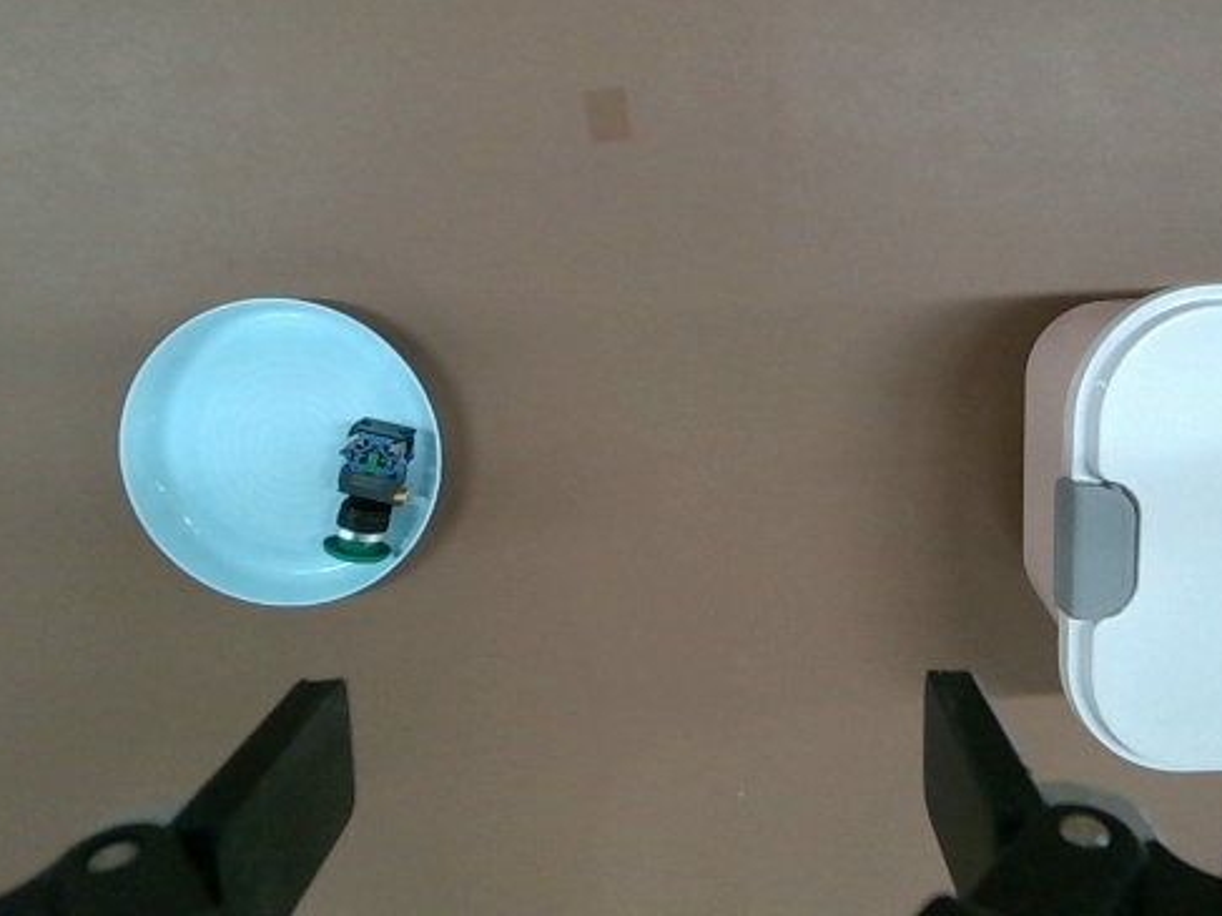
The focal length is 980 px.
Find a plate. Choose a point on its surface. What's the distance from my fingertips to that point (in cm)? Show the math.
Where the fingertips would meet: pixel (645, 692), depth ~ 16.4 cm
Plate: pixel (242, 402), depth ~ 56.8 cm
Forward = object depth - fingertip depth = 56.8 - 16.4 = 40.4 cm
Right of the fingertips ~ -26.2 cm
Down from the fingertips ~ -1.6 cm
Total distance = sqrt(forward**2 + right**2 + down**2) = sqrt(40.4**2 + (-26.2)**2 + (-1.6)**2) = 48.2 cm
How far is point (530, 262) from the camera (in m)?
0.565
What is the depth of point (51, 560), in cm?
58.1
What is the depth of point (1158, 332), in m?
0.423
